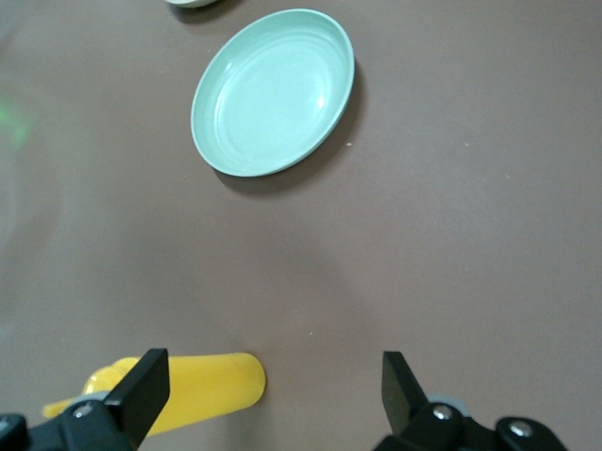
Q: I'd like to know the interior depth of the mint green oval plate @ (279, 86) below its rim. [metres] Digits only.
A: 0.022
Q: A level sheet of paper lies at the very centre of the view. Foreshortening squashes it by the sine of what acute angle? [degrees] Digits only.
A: 60
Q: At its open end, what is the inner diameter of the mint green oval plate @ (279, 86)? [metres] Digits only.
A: 0.191
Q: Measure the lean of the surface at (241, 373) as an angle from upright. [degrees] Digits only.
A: 1
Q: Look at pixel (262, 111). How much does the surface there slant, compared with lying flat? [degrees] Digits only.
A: 1
